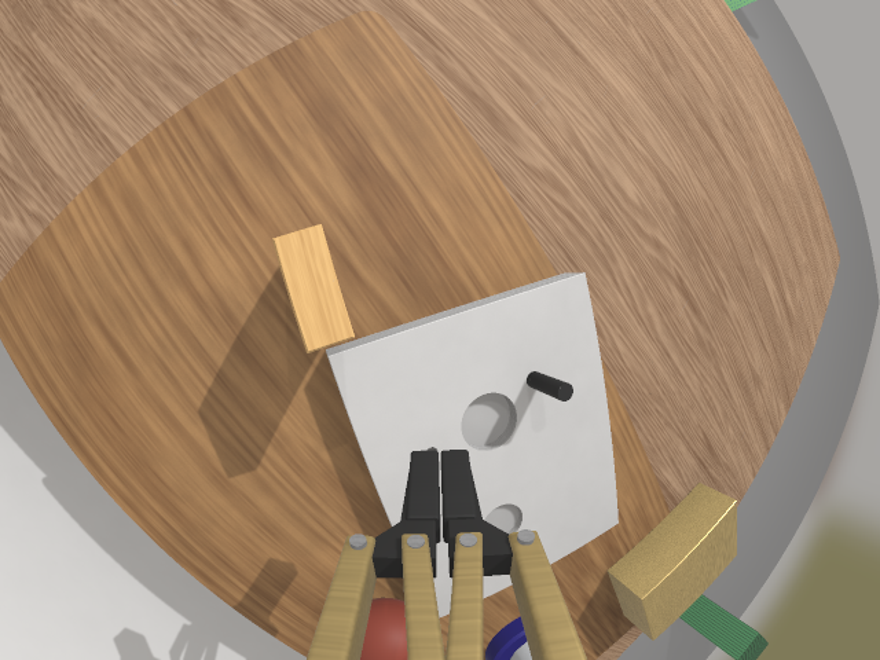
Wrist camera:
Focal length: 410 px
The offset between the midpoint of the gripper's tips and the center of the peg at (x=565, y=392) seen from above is 10 centimeters.
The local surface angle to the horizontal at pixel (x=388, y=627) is 64°.
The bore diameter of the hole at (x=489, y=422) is 4 centimeters.
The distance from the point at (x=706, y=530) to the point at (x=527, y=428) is 26 centimeters.
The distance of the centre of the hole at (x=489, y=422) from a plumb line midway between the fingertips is 7 centimeters.
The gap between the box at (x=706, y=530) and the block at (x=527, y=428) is 8 centimeters.
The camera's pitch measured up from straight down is 19°.
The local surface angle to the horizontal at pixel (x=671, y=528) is 90°.
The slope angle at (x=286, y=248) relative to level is 0°.
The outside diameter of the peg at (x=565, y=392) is 1 centimeter.
